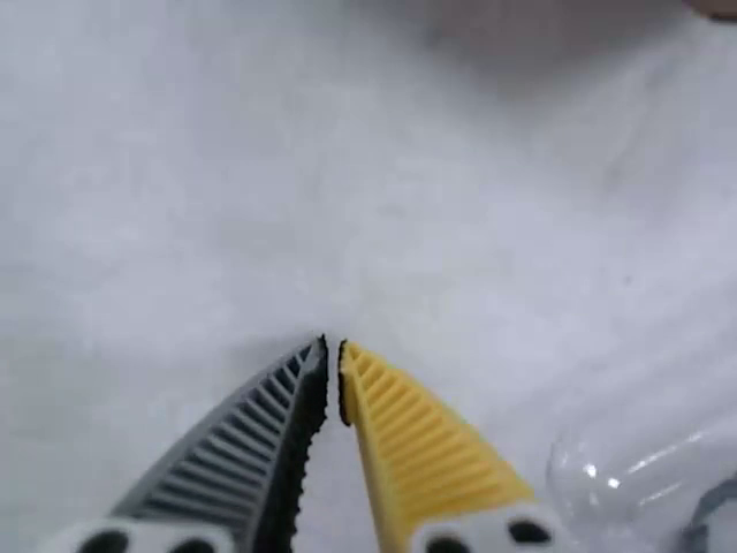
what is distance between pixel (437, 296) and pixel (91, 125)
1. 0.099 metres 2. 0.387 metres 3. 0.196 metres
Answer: 1. 0.099 metres
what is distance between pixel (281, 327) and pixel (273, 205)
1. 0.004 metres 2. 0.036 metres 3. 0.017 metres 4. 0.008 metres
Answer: 2. 0.036 metres
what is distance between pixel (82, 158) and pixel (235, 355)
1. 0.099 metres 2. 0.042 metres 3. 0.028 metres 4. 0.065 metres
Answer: 4. 0.065 metres
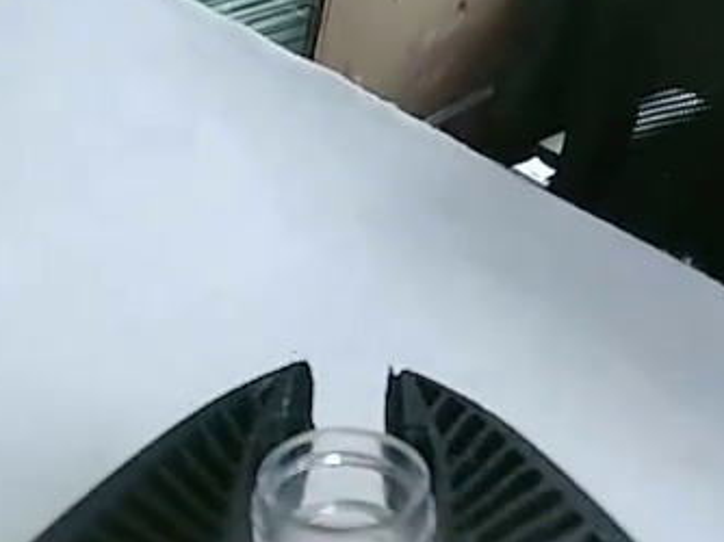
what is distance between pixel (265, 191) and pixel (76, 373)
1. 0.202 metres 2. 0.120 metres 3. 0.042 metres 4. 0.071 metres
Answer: 2. 0.120 metres
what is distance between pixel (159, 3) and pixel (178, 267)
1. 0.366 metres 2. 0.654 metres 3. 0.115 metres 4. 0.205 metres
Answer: 4. 0.205 metres
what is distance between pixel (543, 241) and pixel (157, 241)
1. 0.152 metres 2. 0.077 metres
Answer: 1. 0.152 metres
